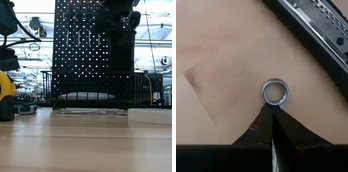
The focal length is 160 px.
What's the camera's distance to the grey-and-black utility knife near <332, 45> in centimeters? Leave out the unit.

9.6

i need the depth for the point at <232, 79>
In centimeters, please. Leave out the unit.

10.6

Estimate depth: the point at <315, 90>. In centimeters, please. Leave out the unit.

11.2

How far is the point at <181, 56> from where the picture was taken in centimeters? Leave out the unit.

10.2

